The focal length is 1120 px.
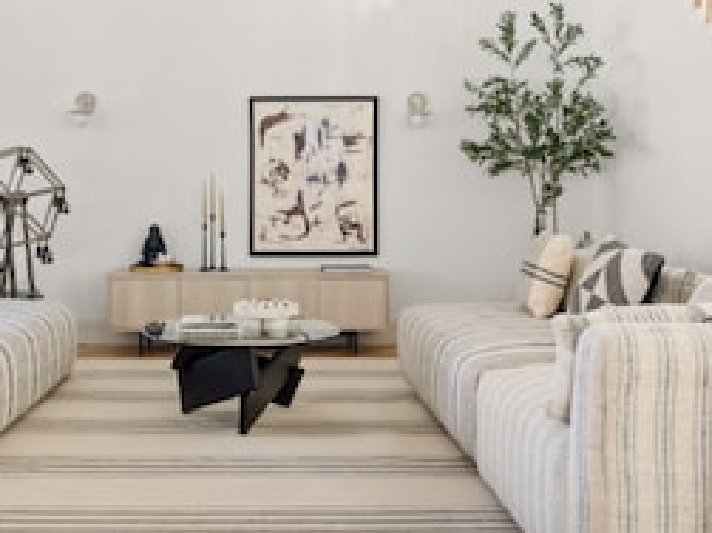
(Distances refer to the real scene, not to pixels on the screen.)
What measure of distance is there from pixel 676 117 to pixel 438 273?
200 centimetres

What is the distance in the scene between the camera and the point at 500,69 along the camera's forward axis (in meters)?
7.55

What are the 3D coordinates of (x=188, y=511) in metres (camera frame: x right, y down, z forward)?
(-0.53, 0.77, 3.56)

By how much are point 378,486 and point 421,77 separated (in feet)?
13.8

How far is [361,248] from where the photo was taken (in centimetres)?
760

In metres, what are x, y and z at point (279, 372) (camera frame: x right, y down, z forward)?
(-0.34, 0.46, 4.85)

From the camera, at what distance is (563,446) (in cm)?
294

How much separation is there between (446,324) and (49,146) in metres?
3.52

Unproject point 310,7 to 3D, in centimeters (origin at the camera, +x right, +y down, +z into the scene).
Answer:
(-31, -178, 754)

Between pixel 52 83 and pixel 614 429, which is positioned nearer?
pixel 614 429

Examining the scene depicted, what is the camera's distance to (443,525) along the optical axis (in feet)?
11.4

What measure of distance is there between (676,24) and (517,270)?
2.03m

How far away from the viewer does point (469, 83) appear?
7485 millimetres

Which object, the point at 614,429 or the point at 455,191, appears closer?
the point at 614,429

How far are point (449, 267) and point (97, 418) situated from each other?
3.33 metres

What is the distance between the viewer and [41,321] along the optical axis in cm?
520

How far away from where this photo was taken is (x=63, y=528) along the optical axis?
335cm

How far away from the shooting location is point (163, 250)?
7.36 metres

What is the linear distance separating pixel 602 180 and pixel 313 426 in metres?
3.41

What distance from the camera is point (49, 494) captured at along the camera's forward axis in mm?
3701
